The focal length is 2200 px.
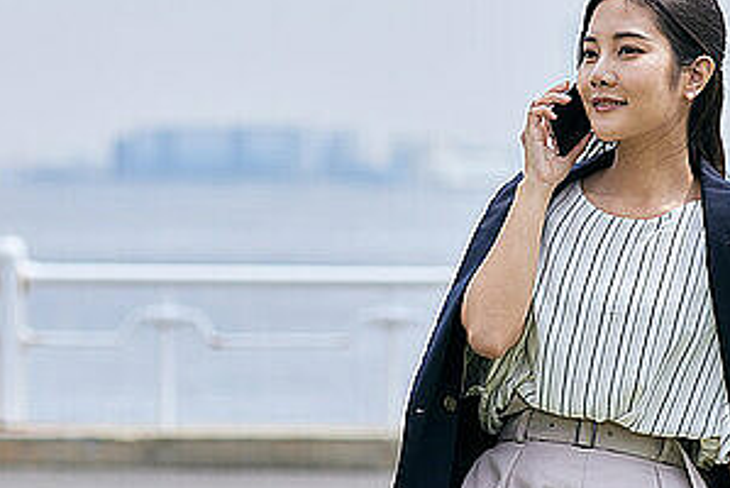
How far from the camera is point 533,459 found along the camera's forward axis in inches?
117

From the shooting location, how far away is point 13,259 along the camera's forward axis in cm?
1101

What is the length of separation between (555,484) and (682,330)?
0.91 ft

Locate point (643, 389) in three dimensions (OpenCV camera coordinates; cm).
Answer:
(37, 20, 295)

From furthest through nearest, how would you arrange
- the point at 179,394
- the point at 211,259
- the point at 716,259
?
the point at 211,259
the point at 179,394
the point at 716,259

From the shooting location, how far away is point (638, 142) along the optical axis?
10.1 ft

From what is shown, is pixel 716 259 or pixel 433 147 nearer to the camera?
pixel 716 259

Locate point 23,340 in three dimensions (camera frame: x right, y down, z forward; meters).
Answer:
(-1.68, 0.47, 10.90)

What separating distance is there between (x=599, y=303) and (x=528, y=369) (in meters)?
0.13

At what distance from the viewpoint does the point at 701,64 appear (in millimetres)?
3070

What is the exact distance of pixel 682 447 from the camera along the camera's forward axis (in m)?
3.02

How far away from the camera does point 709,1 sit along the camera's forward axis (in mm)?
3076

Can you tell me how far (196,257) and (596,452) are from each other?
60.1 meters

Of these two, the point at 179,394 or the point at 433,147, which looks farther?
the point at 433,147

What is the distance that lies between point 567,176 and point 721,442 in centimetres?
45

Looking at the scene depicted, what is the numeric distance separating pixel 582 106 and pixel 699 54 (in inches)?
7.2

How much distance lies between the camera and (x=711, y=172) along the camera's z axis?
122 inches

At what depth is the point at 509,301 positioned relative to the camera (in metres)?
2.93

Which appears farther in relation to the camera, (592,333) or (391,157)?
(391,157)

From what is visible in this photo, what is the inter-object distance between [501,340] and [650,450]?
0.26 m

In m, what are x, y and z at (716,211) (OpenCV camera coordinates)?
(0.48, -0.05, 3.01)

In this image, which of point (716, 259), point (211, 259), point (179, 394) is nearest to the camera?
point (716, 259)

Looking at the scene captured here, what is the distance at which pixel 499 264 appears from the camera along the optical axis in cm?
294
